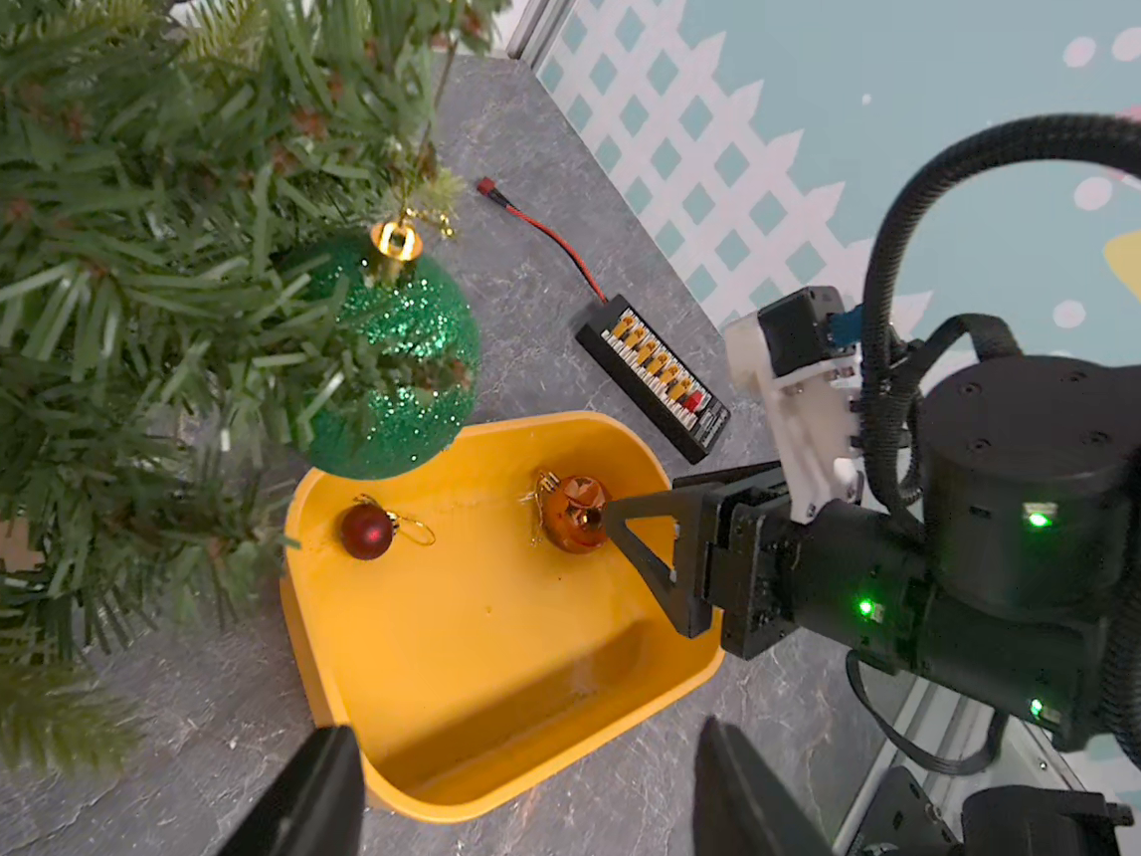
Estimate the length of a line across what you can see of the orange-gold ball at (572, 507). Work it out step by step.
Actual span ≈ 4.6 cm
Edge pixels: (570, 552), (574, 475)
Span in pixels = sqrt((574 - 570)^2 + (552 - 475)^2) = 77 px
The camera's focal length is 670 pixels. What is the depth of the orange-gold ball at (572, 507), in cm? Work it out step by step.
Depth = focal length * actual span / span in pixels = 670 * 4.6 / 77 = 40.0 cm
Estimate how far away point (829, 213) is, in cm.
63.0
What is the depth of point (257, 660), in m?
0.317
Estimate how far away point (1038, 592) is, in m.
0.215
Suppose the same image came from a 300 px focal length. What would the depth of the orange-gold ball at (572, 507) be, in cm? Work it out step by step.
Depth = focal length * actual span / span in pixels = 300 * 4.6 / 77 = 17.9 cm
